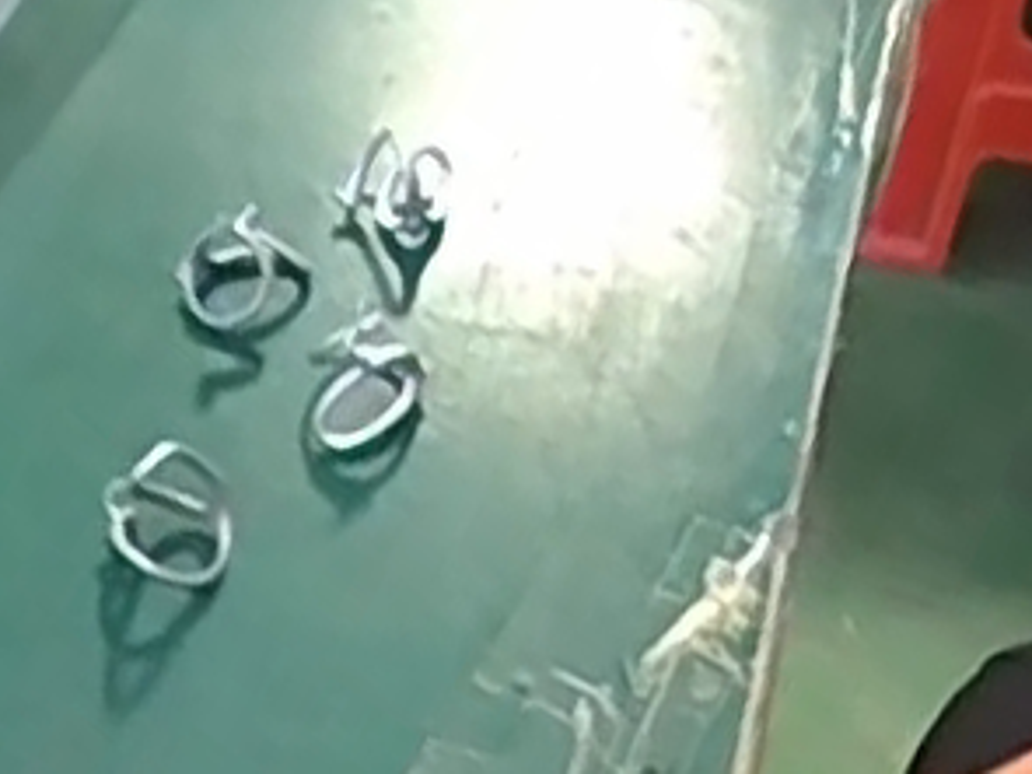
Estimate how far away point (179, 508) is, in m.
0.392
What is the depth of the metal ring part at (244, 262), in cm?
46.4
